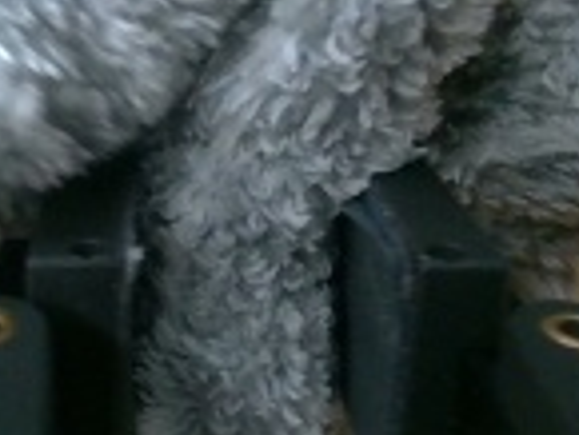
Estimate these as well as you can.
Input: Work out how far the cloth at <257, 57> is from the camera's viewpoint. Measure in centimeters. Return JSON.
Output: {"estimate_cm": 8.0}
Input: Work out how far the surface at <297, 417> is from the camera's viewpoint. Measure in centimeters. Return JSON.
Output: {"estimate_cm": 8.5}
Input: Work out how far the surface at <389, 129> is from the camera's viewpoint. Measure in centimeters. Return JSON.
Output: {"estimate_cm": 8.5}
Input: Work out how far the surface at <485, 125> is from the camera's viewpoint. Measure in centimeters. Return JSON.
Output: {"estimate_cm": 9.7}
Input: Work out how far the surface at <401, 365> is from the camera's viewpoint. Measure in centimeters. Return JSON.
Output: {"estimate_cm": 7.6}
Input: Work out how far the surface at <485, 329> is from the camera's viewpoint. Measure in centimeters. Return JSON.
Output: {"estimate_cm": 7.6}
